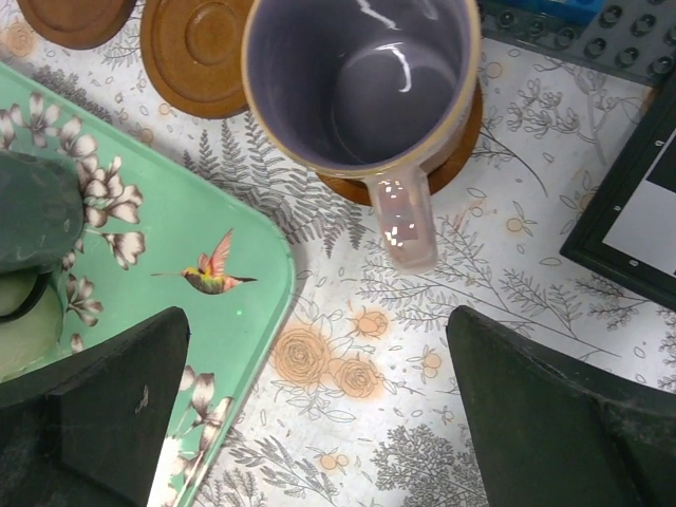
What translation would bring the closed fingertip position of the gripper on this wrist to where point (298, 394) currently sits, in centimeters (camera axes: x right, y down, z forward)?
(-2.1, 7.9, 17.1)

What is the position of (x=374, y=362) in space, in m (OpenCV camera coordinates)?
(0.024, 0.072, 0.302)

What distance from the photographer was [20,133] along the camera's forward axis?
1.169 ft

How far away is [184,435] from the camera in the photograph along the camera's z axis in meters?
0.345

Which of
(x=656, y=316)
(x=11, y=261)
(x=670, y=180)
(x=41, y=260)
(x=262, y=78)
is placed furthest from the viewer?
(x=41, y=260)

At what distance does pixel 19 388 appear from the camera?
0.079m

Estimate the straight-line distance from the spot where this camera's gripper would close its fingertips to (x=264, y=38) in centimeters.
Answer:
10.9

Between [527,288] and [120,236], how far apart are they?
28.7 centimetres

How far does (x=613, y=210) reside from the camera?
0.239 meters

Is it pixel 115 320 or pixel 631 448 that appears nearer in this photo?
pixel 631 448

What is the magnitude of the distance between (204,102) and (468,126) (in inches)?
6.79

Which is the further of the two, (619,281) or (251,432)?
(251,432)

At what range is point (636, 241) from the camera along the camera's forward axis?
23.8 cm

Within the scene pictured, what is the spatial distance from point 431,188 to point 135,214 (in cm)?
21.5

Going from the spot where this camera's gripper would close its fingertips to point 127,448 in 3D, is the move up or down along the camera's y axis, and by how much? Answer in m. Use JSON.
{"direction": "down", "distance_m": 0.024}

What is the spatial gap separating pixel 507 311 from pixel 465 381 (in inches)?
6.22

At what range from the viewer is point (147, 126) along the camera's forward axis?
330mm

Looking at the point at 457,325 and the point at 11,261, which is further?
the point at 11,261

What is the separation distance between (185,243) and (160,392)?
8.65 inches

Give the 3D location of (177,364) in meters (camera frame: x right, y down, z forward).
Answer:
(-0.049, 0.034, 0.136)

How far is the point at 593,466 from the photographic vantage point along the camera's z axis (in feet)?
0.234

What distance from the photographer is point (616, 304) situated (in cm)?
26.1

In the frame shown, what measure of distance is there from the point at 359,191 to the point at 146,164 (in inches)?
6.43

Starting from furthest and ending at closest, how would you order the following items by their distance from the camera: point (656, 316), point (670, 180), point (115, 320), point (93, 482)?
point (115, 320)
point (656, 316)
point (670, 180)
point (93, 482)

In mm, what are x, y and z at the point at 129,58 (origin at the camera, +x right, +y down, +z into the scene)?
(-153, -143, 327)

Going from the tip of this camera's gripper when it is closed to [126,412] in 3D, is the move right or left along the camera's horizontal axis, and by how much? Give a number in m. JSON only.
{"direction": "left", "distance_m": 0.041}

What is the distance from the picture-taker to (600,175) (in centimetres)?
25.7
